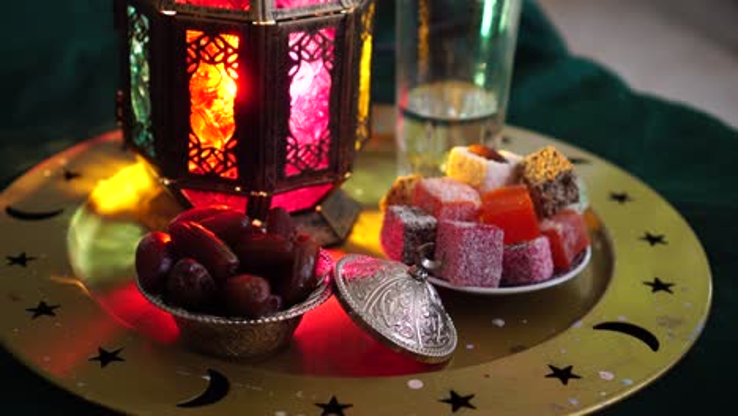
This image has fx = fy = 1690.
**Which sits closer to the camera, the silver bowl of dates at (234, 279) or the turkish delight piece at (549, 180), in this frame?**
silver bowl of dates

**What's the silver bowl of dates at (234, 279)'s width? Give it in millimeters. No need to be exact. Leave out the unit.**
94

**To pick up the orange jelly candy at (565, 237), how wide is it across? Give it in millimeters. No need to be exact. Leave out the unit.**
31

**Confirm or deny: the pink sugared candy at (470, 252) is wider than 20 millimeters. Return a boolean.**
True

**Set the gripper width for the turkish delight piece at (549, 180): how wide is it? Give it in millimeters. No need to be exact. Leave out the unit.**
25

**How distant is the pink sugared candy at (470, 252) from the white ceramic plate at (522, 287)? Give it in millimeters. No need to be exact. Leave out the unit.**
35

**Depth to the engraved silver lid at (396, 306), please. Give it in millimeters. No need to be exact. Leave out the unit.**
820

